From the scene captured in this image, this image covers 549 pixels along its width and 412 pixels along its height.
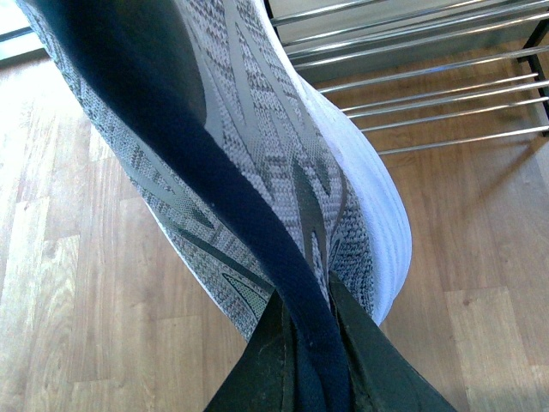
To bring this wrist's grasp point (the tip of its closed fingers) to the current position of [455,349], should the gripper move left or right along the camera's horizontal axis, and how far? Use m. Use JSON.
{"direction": "right", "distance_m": 0.274}

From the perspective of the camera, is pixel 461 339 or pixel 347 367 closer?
pixel 347 367

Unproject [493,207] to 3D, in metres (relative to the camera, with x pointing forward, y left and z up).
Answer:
(0.575, -0.372, 0.006)

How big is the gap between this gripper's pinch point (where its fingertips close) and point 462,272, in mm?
552

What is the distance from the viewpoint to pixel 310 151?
0.345ft

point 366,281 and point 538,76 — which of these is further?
point 538,76

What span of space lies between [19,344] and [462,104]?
1005mm

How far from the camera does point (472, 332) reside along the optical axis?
53.2cm

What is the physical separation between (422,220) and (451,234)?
0.170 feet

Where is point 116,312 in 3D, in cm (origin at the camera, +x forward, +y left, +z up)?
(67.4, 31.2, -20.2)

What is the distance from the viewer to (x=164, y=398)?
598mm

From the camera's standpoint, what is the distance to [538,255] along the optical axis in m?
0.541

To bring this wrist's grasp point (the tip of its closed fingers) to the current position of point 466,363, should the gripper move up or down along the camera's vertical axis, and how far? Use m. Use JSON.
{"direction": "down", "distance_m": 0.213}

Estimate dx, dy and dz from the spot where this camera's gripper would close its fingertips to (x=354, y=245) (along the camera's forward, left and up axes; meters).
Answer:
(0.015, -0.019, 0.010)

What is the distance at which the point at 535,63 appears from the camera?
619mm

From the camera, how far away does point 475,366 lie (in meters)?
0.518

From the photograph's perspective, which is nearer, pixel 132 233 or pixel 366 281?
pixel 366 281

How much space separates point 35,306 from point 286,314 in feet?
2.780

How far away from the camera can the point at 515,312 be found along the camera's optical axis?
526 millimetres

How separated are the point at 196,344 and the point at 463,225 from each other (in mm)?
512

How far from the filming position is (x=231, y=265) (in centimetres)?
10.7

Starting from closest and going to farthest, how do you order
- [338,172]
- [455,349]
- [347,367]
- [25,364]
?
[347,367], [338,172], [455,349], [25,364]

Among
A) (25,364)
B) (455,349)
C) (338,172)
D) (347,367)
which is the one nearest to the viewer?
(347,367)

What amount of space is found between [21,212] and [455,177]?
0.953 metres

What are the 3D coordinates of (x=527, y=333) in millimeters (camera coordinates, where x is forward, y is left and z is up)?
(515, -385, -186)

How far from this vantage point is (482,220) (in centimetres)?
57.3

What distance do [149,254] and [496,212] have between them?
646 mm
